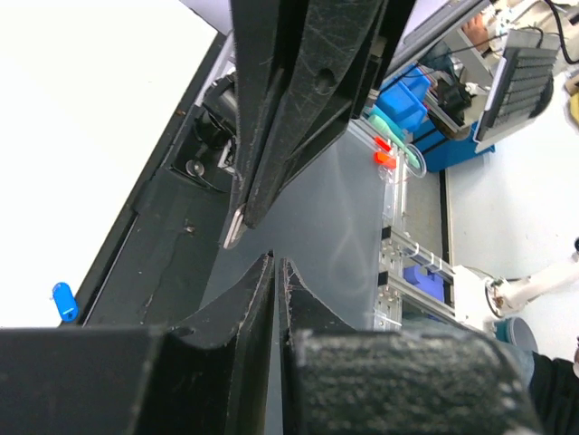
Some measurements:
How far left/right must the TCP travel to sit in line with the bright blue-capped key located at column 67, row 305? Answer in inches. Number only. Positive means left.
10.2
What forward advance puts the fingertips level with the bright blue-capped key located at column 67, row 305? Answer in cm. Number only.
10.3
